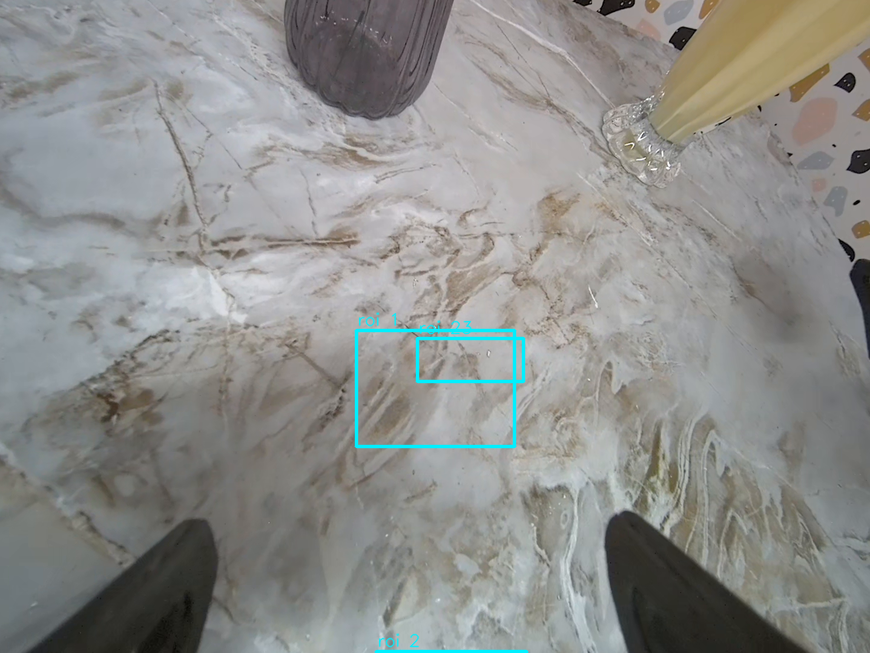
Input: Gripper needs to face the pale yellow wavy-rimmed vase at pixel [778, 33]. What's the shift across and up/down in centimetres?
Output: 25.3 cm to the right / 11.7 cm up
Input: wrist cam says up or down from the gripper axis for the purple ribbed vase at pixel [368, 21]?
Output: up
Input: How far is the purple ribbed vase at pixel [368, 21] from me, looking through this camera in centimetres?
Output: roughly 23.0 cm
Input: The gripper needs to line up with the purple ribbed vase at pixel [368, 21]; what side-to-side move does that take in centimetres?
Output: 2.3 cm to the left
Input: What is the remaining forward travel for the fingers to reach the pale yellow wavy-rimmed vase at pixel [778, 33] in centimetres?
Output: roughly 26.4 cm
